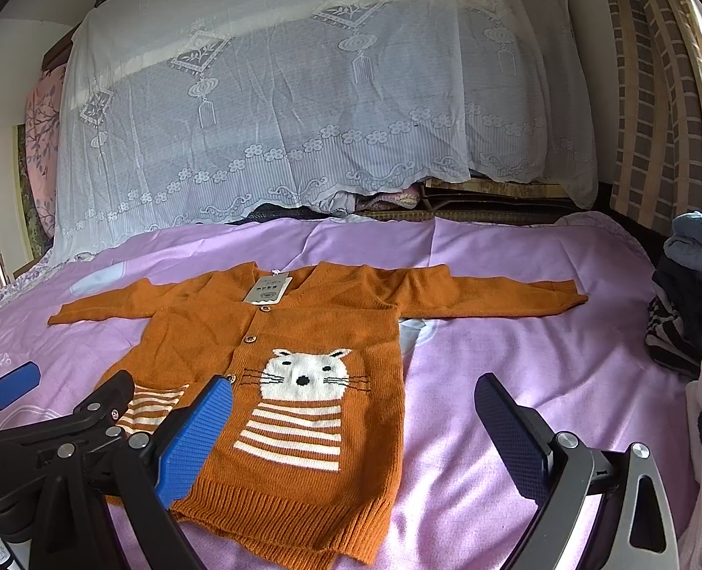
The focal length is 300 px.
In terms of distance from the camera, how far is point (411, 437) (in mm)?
187

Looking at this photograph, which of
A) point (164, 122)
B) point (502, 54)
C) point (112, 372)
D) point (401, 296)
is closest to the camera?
point (112, 372)

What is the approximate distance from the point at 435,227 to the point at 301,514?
0.52 m

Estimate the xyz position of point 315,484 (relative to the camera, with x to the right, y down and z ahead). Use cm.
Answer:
(-2.1, 11.8, 15.0)

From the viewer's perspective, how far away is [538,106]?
587 millimetres

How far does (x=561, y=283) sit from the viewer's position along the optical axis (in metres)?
0.37

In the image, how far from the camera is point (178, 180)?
2.530 feet

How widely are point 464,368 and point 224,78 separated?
90.4cm

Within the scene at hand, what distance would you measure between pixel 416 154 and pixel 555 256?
408mm

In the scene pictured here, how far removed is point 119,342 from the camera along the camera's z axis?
29.7 centimetres

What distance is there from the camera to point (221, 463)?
156 mm

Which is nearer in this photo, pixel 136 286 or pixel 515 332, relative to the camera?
pixel 515 332

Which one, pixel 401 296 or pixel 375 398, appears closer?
pixel 375 398

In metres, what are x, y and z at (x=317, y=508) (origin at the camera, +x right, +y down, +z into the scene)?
(-0.019, 0.123, 0.133)

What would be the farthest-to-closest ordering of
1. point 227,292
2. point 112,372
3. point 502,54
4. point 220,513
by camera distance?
point 502,54 → point 227,292 → point 112,372 → point 220,513

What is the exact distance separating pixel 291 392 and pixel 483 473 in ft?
0.50

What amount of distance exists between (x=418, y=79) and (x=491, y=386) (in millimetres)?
749

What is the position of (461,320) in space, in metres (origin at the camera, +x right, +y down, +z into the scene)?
(0.124, 0.040, 0.321)

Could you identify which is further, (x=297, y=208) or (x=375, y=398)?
(x=297, y=208)

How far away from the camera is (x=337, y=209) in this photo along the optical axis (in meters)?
0.78

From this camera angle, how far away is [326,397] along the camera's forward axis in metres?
0.21

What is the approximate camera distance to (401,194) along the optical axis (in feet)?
2.46

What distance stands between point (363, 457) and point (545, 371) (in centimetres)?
18.1
